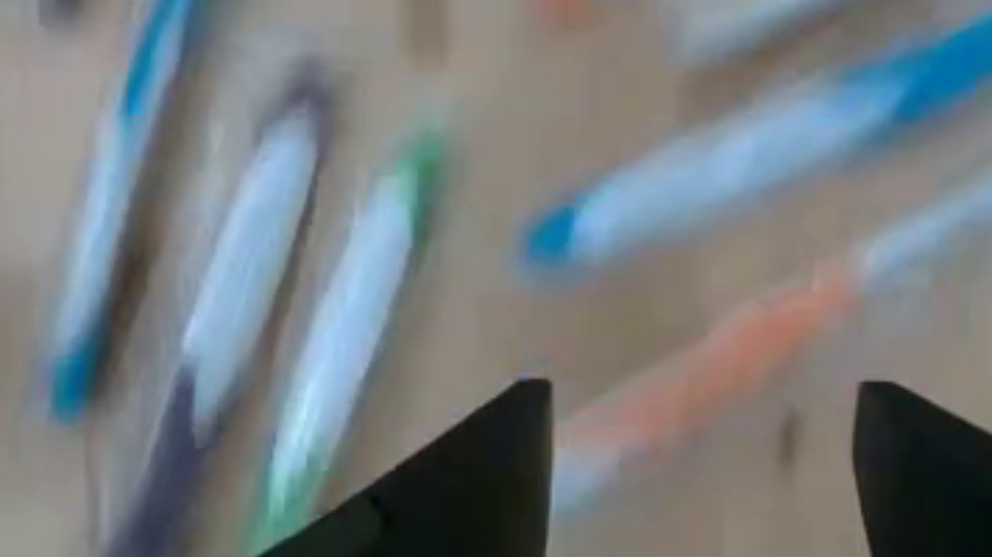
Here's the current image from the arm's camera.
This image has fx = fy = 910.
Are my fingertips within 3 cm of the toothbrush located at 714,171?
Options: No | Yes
No
